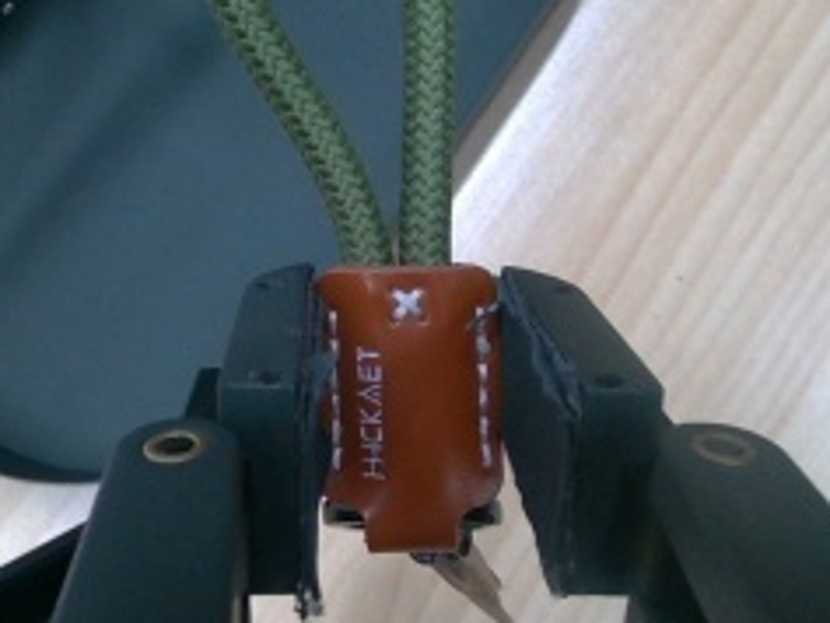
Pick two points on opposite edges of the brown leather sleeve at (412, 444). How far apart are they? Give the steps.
Real size ≈ 3.9 cm
Edge pixels: (408, 269), (416, 552)
Size in the image = √((416 - 408)² + (552 - 269)²) = 283 px
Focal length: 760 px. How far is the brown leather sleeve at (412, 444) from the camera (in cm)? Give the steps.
Depth = focal length × real size / size in the image = 760 × 3.9 / 283 = 10.5 cm
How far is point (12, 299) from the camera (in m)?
0.243
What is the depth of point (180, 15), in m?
0.249
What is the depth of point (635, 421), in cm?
7.9
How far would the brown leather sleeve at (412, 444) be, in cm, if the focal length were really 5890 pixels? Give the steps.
Depth = focal length × real size / size in the image = 5890 × 3.9 / 283 = 81.2 cm
